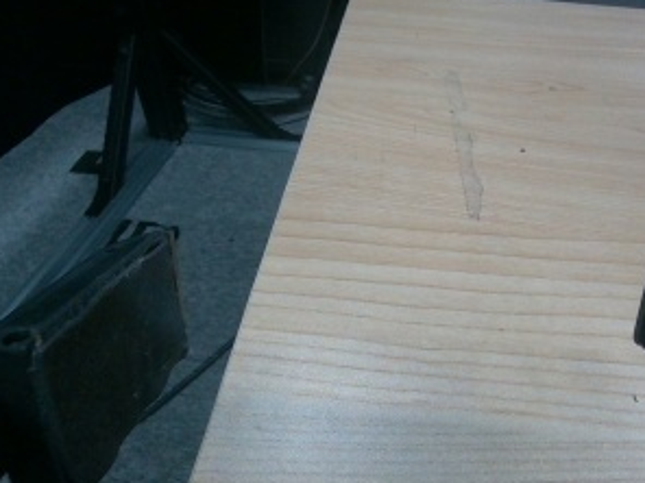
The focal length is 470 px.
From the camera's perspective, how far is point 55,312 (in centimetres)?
6.7

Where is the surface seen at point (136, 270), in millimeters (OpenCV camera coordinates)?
(-30, 5, 81)

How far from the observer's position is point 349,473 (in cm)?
14.1

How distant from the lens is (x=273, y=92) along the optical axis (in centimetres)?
151.4

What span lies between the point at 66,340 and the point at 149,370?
0.021 metres

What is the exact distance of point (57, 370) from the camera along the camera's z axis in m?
0.064

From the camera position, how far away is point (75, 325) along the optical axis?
0.067 meters

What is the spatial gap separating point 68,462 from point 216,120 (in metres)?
1.467

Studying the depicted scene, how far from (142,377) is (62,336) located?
0.021 m

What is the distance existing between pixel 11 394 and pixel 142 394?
0.023 m

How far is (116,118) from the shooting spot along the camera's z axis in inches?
44.79

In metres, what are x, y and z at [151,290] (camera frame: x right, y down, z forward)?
(-0.029, 0.008, 0.085)

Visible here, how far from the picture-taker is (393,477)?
0.459 ft

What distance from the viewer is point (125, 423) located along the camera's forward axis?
0.079 meters

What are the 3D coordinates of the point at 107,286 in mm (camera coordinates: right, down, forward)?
(-32, 7, 75)

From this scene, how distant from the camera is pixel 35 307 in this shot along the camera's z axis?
0.223 feet
